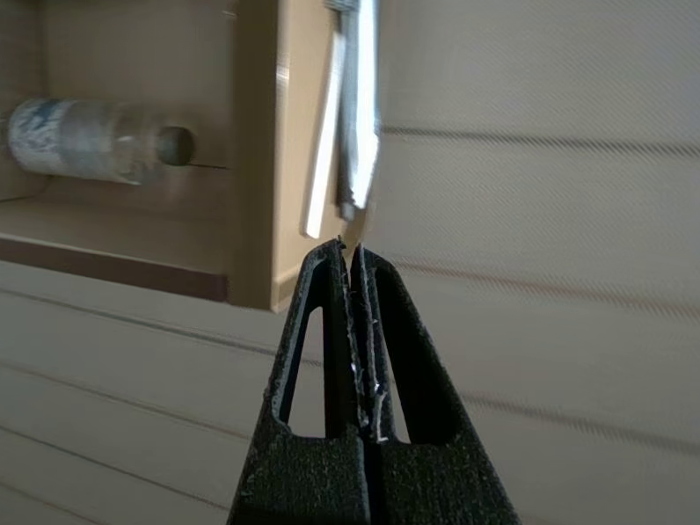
The range offset of the point at <687, 481> beyond the point at <648, 16> is 10 cm.
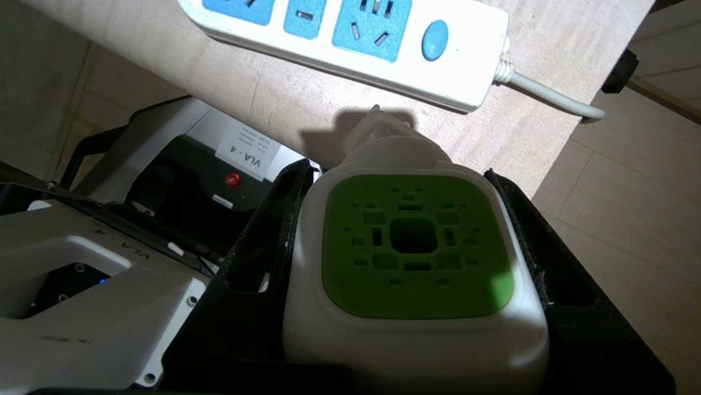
The range offset of the point at <471, 103> beyond the point at <305, 306> is 14 cm.
